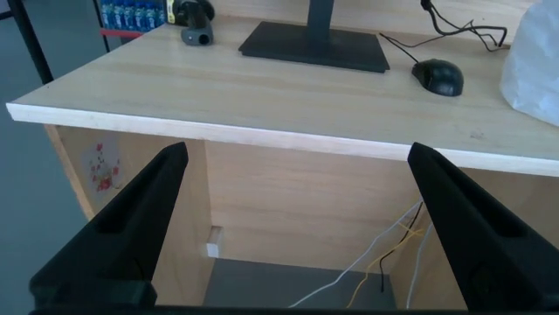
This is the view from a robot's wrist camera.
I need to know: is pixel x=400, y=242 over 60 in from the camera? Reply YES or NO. NO
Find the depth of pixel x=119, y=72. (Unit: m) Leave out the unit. 0.341
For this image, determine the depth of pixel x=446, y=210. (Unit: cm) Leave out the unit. 9.9
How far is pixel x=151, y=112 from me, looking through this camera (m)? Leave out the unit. 0.274
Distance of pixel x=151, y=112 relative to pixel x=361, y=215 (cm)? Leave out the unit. 79.8
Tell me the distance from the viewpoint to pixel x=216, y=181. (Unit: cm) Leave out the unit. 88.9
